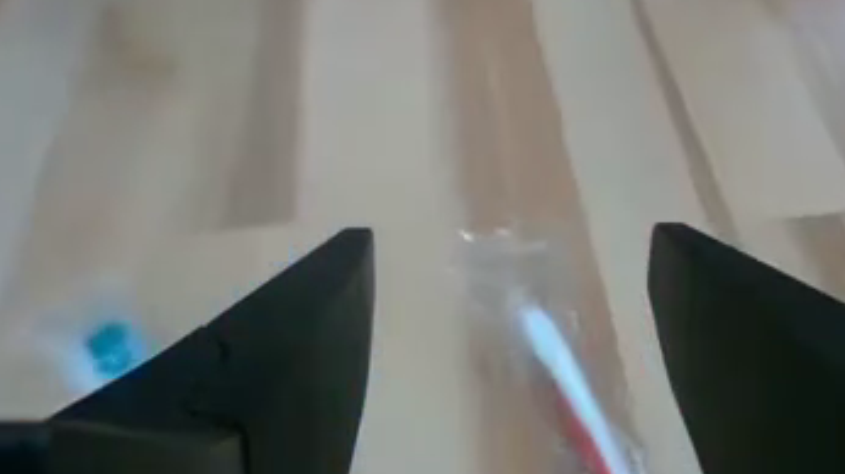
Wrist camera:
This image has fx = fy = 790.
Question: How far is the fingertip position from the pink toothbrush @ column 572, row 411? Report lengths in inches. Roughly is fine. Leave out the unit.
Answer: 4

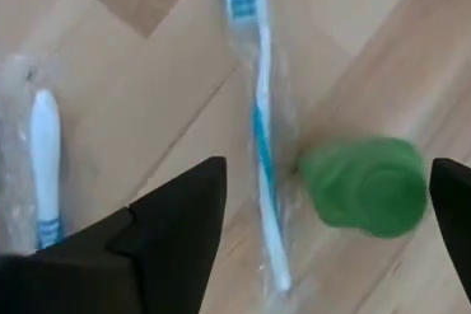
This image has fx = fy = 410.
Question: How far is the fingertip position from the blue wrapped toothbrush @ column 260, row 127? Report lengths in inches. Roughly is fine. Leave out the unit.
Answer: 4

